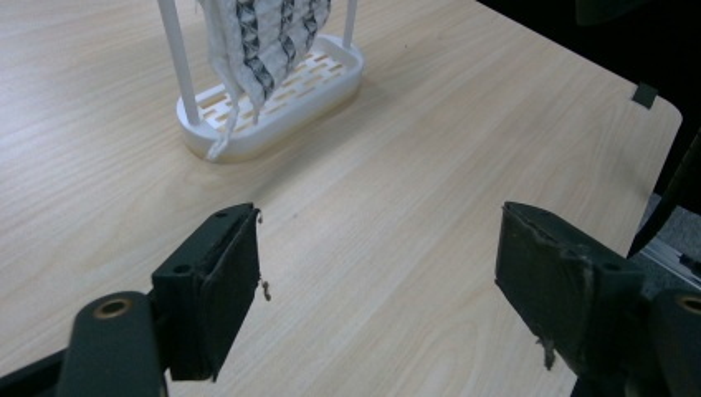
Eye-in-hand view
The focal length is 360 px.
The 3D distance between the spot at 215,176 and the spot at 329,283 comes to 11 centimetres.
The depth of the spot at 90,75 is 28 centimetres.
Along the camera's viewing axis, the spot at 394,124 is 31 centimetres out.
